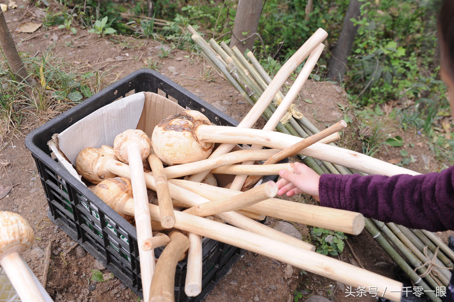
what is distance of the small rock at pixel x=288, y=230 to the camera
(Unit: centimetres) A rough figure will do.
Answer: Estimated at 121 cm.
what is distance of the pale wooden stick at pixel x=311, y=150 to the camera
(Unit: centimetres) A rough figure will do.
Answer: Estimated at 87 cm.
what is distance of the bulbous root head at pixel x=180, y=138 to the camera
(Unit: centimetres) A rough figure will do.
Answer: Estimated at 91 cm.
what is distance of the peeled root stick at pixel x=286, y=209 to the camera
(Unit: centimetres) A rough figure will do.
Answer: Estimated at 76 cm.
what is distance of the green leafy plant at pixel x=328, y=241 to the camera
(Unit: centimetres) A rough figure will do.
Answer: Estimated at 123 cm.
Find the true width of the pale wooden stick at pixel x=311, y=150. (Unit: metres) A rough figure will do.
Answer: Roughly 0.03 m.
